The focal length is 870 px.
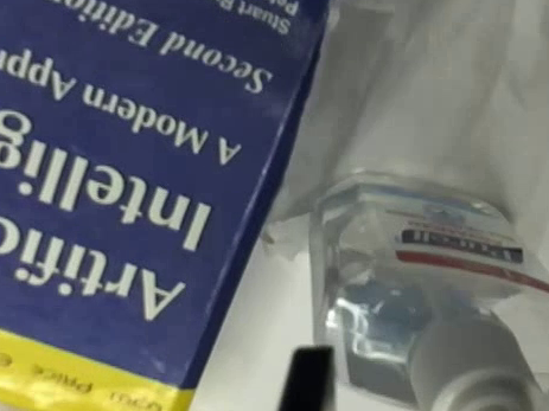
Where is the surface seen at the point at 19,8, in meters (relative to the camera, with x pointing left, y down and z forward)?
(0.068, -0.053, 0.257)

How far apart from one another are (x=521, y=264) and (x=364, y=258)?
0.045 meters

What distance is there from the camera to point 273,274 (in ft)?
1.064

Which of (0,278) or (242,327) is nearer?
(0,278)

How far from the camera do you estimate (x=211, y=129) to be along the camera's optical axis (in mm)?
265

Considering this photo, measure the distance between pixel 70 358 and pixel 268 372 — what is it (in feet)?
0.267

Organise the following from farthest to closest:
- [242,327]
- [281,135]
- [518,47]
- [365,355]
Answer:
[242,327], [518,47], [281,135], [365,355]

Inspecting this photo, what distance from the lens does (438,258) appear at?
230mm

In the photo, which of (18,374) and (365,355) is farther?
(18,374)

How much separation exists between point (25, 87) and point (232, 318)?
0.114 metres

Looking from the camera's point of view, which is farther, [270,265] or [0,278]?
[270,265]

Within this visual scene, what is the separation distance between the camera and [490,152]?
1.007 feet

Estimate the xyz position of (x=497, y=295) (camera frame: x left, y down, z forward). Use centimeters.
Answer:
(-5.6, 2.2, 21.1)

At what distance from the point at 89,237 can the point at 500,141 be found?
0.143 metres

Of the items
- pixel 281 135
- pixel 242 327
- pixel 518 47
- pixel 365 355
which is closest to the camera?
pixel 365 355

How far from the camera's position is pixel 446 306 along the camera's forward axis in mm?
210

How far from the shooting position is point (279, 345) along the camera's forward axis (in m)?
0.332

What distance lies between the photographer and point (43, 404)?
28.9 cm

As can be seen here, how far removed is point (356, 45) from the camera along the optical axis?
28.4 cm

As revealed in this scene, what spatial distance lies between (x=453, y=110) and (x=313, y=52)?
0.069 meters

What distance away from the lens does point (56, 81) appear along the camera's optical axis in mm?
262

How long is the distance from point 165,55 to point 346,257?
7.8cm

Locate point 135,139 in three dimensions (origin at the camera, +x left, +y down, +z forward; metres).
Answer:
(0.039, -0.019, 0.266)
